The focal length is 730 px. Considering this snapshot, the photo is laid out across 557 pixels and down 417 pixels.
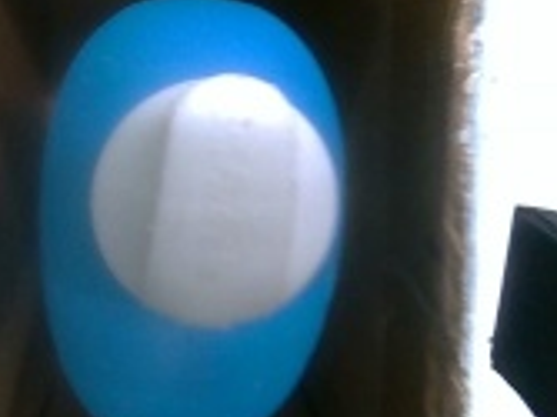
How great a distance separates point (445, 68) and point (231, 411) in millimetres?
71

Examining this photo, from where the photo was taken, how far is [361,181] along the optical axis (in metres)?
0.17

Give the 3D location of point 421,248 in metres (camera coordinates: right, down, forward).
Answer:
(0.026, 0.007, 0.142)

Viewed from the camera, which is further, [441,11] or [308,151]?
[441,11]

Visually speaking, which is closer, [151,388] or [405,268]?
[151,388]

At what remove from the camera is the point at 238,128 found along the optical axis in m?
0.09

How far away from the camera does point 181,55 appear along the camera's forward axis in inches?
4.35

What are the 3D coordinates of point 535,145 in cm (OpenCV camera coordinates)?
(10.1, -2.6, 31.1)

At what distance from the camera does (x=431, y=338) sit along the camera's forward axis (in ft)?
0.45

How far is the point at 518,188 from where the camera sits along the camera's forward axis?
1.022 ft

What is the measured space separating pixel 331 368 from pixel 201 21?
10.6 centimetres

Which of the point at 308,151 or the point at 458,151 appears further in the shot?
the point at 458,151

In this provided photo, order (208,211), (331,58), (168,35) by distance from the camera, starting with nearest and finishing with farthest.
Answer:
(208,211) < (168,35) < (331,58)

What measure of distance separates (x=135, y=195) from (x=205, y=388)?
0.148ft

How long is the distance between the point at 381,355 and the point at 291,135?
0.275 feet

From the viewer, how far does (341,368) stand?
18.4 cm

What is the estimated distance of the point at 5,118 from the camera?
0.18 m

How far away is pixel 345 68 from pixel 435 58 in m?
0.05

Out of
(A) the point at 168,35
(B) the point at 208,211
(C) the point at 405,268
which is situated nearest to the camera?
(B) the point at 208,211

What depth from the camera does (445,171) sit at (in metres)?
0.13

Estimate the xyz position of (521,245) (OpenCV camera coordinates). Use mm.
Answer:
(30, 5, 99)

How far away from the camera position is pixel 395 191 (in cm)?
15.3
